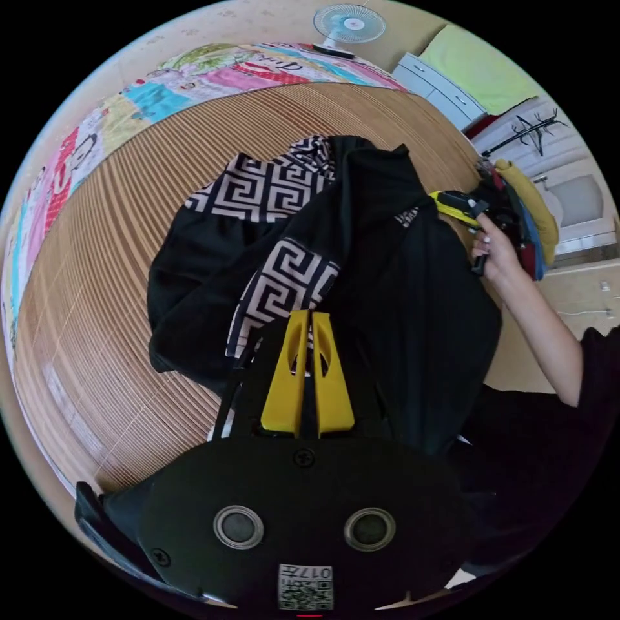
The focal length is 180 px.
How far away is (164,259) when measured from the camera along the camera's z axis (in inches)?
6.21

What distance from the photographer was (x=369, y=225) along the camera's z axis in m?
0.223

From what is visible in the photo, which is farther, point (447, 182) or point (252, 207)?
point (447, 182)

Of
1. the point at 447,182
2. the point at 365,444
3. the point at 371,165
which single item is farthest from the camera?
the point at 447,182

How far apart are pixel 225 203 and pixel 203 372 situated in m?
0.186

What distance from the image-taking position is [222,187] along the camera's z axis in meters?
0.165

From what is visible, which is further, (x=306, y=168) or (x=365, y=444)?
(x=306, y=168)

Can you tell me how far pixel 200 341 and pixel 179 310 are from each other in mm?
39

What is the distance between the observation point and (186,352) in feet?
0.494

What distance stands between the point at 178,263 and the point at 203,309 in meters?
0.062

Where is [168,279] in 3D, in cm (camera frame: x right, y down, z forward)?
(-15.8, -4.1, 16.0)

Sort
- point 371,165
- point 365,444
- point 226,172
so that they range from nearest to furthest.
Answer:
point 365,444, point 226,172, point 371,165

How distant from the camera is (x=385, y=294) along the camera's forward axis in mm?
231

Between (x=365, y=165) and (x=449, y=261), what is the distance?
218 mm

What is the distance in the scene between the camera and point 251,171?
0.580 ft

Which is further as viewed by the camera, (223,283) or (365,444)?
(223,283)

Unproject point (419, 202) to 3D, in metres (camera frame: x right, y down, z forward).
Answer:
(0.191, -0.204, 0.255)

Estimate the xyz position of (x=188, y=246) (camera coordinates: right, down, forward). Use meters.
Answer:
(-0.137, -0.078, 0.166)

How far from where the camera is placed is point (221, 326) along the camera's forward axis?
172 millimetres

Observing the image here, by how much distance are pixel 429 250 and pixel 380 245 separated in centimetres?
10.7

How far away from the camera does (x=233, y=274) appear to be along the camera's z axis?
0.591 feet

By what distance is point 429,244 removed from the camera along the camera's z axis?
260mm

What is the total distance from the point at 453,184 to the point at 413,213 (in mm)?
290
